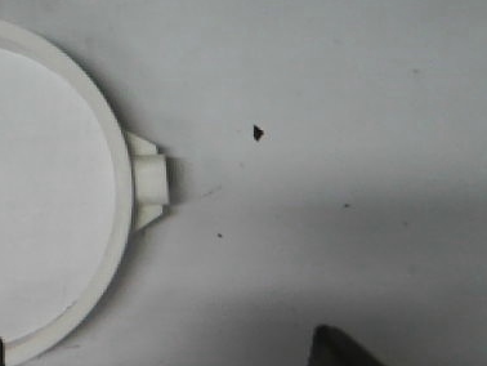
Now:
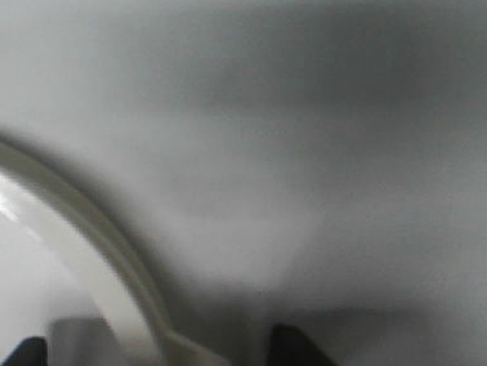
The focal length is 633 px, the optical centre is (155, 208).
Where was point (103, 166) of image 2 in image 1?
out of view
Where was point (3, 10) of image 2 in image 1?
out of view
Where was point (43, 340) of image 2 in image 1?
on the gripper
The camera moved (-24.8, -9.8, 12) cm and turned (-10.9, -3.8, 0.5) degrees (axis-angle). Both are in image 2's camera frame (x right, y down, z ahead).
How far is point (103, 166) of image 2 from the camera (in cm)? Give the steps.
In image 1: out of view, so can't triangulate
Estimated depth ≈ 12.2 cm
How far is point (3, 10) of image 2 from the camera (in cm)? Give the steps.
In image 1: out of view, so can't triangulate
Estimated depth ≈ 12.0 cm
